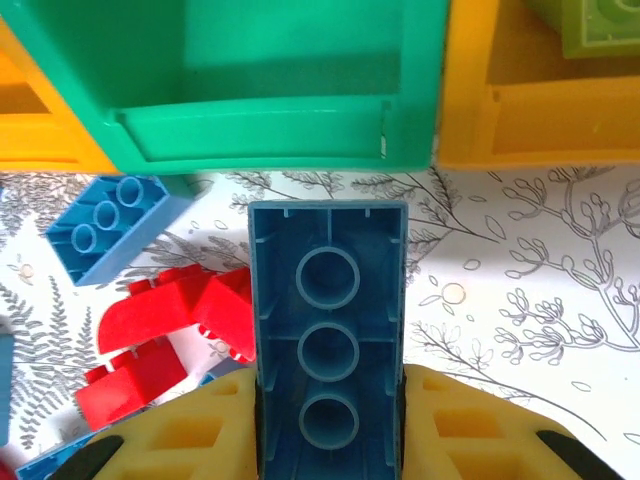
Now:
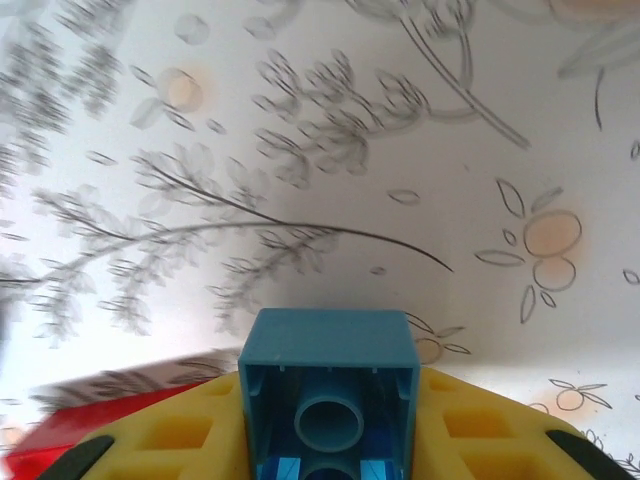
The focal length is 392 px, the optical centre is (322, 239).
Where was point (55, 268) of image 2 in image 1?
hidden
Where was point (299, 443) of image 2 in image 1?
moved
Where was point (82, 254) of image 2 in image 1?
hidden
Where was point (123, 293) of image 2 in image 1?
hidden
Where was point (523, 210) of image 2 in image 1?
out of view
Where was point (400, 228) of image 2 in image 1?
[574, 404]
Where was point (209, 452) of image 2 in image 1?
on the gripper
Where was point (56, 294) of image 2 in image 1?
hidden
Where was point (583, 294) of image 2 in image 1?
out of view
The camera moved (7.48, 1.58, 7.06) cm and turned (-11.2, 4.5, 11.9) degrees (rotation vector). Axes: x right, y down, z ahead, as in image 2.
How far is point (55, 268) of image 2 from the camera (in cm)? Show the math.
Same point in image 1: hidden, so can't triangulate
Depth by eye ~ 11.0 cm
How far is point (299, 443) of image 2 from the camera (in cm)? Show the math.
Same point in image 1: it moved, so can't triangulate
Depth by eye ~ 8.3 cm
